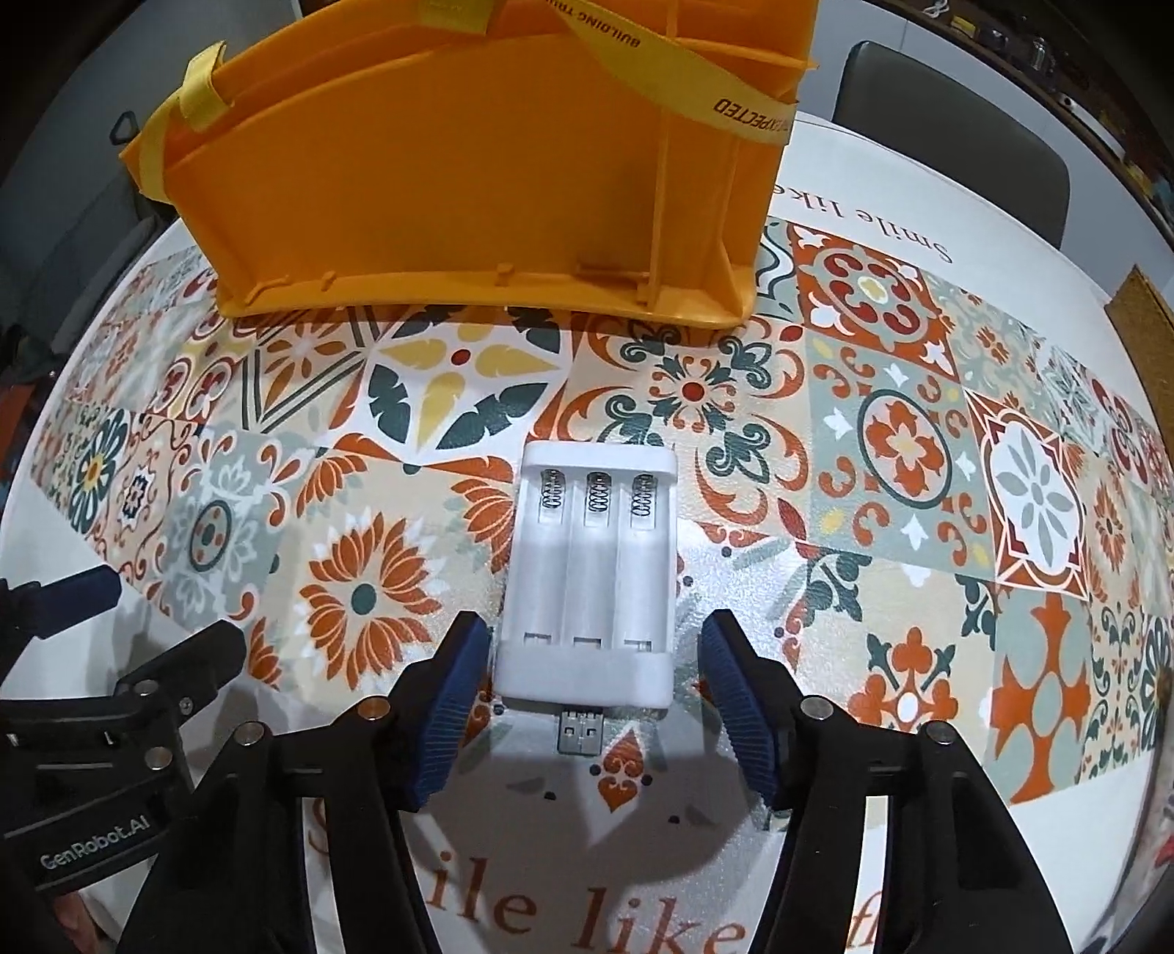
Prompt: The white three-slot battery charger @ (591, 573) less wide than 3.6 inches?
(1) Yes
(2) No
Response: 1

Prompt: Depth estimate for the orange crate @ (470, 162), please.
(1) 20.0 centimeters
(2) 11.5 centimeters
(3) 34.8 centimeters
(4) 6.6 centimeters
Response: 2

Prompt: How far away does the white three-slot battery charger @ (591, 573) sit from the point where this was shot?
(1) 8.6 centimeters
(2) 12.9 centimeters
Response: 2

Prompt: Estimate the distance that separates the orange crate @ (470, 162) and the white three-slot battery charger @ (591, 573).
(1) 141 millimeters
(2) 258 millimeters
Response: 1

